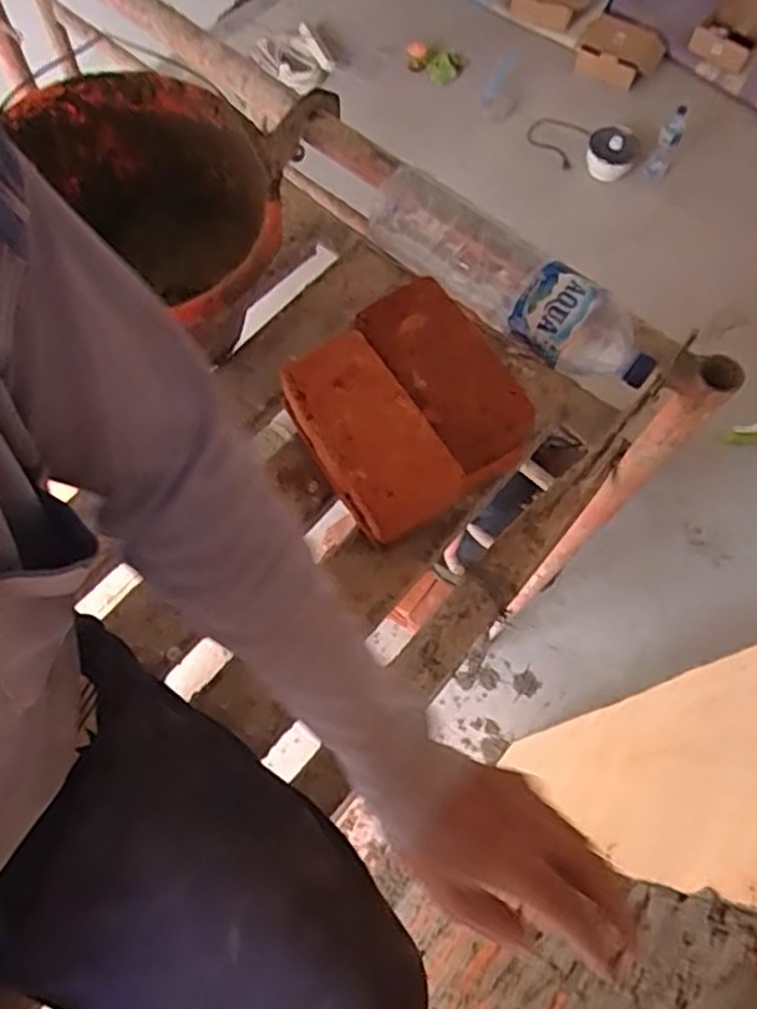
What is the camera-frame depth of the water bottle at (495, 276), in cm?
68.8
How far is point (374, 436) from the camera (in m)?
0.552
